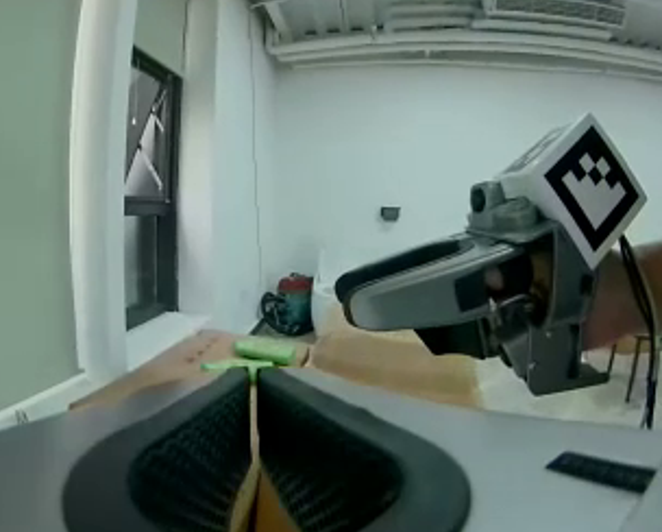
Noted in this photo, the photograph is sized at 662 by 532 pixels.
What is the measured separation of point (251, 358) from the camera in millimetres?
1128

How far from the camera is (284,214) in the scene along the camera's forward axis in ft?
9.857

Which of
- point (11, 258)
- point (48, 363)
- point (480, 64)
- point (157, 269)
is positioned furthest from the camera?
point (480, 64)

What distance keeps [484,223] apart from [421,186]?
287.4cm

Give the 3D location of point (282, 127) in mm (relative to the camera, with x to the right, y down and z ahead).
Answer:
(-424, -1288, 2872)

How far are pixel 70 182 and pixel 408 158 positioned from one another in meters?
2.672

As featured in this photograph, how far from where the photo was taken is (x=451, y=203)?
116.10 inches

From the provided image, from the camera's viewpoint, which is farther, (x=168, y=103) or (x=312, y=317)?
(x=312, y=317)

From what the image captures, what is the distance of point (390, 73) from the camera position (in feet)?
9.076

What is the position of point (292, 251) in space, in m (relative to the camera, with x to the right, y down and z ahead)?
(-0.349, -0.128, 3.064)

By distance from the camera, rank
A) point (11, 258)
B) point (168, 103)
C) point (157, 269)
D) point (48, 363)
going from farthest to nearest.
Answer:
point (157, 269) > point (168, 103) > point (48, 363) > point (11, 258)

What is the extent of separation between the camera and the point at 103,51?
0.774 meters

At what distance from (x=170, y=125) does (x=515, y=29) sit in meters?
2.773

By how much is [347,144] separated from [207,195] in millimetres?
1646

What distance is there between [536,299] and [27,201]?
115.3 centimetres

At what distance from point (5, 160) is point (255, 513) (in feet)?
3.931

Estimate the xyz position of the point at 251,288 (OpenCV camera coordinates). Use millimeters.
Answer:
(-591, 182, 2451)

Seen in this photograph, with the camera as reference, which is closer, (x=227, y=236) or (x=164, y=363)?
(x=164, y=363)

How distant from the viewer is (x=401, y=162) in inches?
114.34

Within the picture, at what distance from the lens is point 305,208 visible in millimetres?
2995

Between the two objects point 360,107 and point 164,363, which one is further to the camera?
point 360,107

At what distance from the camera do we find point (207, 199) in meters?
1.666

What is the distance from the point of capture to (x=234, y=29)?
170.9cm
